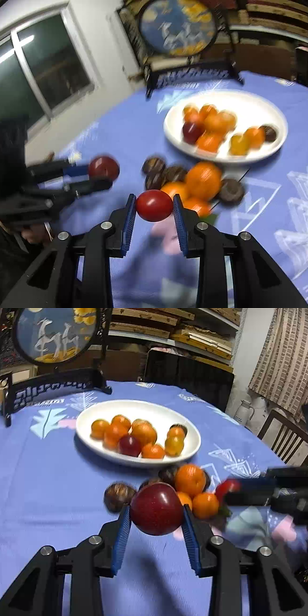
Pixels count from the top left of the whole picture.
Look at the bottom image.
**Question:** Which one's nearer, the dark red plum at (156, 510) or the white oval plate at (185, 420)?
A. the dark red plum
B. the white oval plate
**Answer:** A. the dark red plum

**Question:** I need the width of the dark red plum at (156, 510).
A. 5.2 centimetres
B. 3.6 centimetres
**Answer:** B. 3.6 centimetres

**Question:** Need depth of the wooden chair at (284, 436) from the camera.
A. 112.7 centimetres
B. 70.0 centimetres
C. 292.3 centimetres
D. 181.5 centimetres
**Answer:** B. 70.0 centimetres

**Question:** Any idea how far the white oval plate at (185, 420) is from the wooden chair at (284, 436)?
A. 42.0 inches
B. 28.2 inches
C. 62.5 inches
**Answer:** B. 28.2 inches

